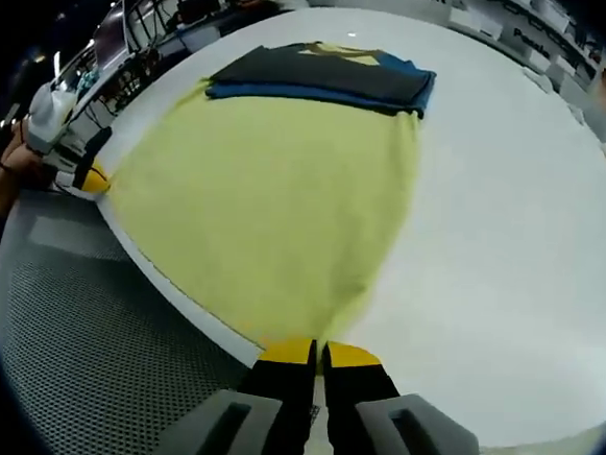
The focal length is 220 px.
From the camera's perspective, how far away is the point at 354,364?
0.079 metres

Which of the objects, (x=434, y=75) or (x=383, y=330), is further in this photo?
(x=434, y=75)

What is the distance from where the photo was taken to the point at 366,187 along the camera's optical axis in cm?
15.3

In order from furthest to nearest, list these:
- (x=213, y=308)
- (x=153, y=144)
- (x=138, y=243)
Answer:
(x=153, y=144) → (x=138, y=243) → (x=213, y=308)

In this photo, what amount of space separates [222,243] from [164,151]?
171mm

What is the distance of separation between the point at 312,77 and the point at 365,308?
0.862 ft

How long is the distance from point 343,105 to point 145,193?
0.759 ft

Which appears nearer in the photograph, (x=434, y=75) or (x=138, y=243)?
(x=138, y=243)

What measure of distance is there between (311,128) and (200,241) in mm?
137

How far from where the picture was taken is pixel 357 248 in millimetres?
134

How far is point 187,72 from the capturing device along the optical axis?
37.3 centimetres

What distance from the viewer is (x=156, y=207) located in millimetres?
181

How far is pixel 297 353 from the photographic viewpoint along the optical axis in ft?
0.293

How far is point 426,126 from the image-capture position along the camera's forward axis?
18.2cm

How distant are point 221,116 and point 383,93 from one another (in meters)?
0.188

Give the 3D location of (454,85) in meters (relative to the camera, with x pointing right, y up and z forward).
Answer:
(0.225, 0.225, 0.224)

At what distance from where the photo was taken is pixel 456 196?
14.4cm

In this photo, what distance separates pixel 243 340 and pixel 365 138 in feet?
0.608

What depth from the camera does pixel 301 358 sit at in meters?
0.084

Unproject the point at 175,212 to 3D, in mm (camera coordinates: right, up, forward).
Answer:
(-114, 15, 173)

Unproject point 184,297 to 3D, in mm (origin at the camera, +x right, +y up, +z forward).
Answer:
(-90, -51, 142)

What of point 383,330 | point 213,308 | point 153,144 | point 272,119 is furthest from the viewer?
point 153,144

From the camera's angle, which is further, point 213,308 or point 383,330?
point 213,308
